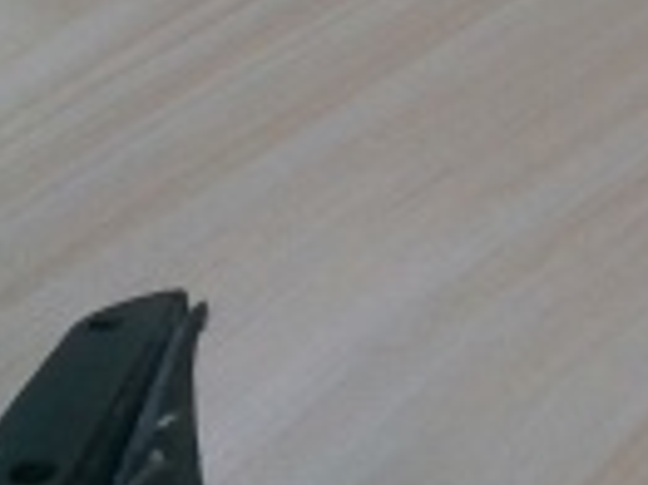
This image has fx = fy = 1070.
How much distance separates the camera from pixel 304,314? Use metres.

~0.177 m.

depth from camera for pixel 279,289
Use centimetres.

~17.9 cm.

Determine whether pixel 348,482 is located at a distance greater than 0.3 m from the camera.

No.

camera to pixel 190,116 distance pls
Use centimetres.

~20.0 cm.

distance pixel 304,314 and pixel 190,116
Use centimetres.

~4.7 cm.

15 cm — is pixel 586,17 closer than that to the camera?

No.

